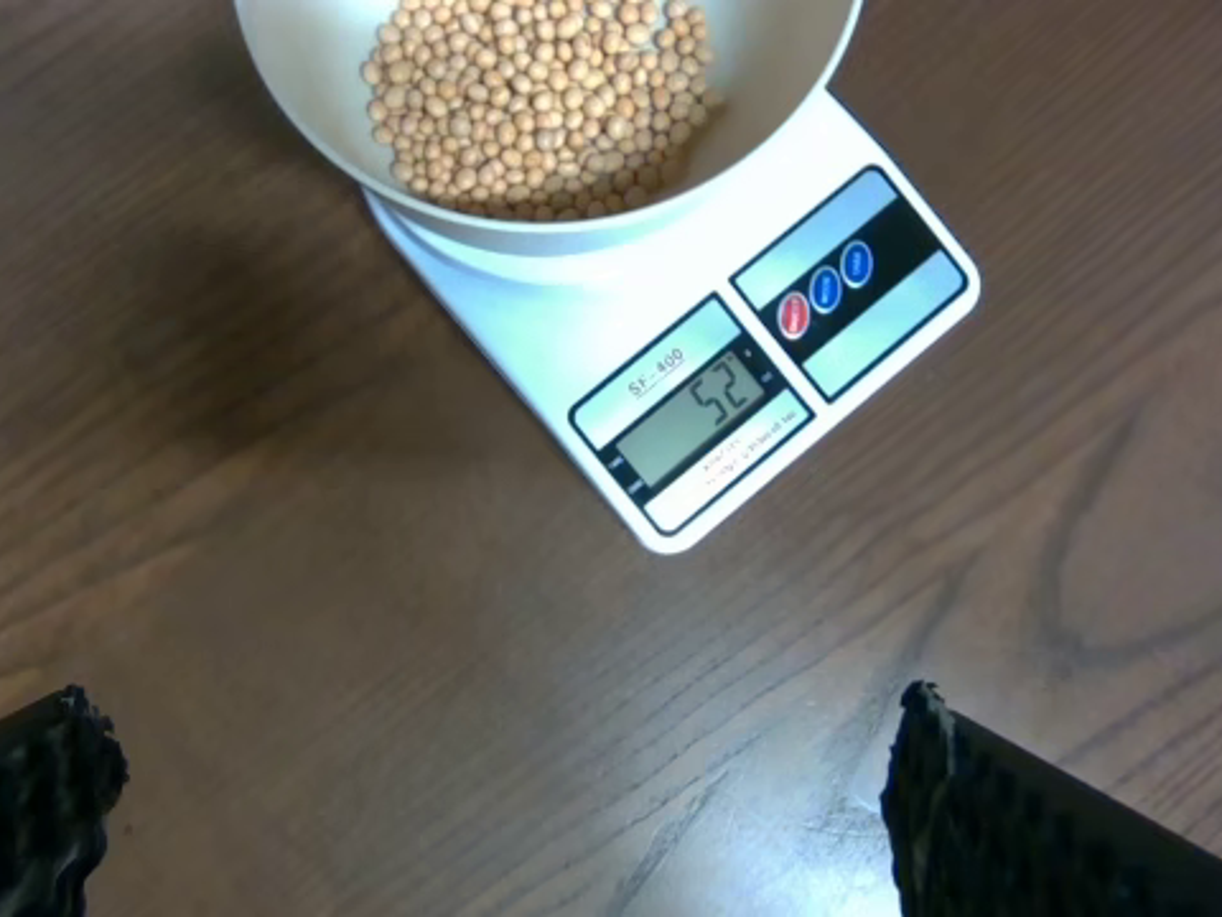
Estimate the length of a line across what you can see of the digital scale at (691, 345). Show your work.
True span ≈ 15.4 cm
Edges: (512, 384), (842, 108)
Span in the image = √((842 − 512)² + (384 − 108)²) = 430 px
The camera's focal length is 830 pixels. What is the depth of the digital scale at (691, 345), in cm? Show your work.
Distance = focal length × true span ÷ span in the image = 830 × 15.4 ÷ 430 = 29.7 cm
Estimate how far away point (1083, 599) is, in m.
0.29
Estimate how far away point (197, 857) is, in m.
0.29
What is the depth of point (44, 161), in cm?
32.4
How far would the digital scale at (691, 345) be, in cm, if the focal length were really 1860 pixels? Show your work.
Distance = focal length × true span ÷ span in the image = 1860 × 15.4 ÷ 430 = 66.6 cm
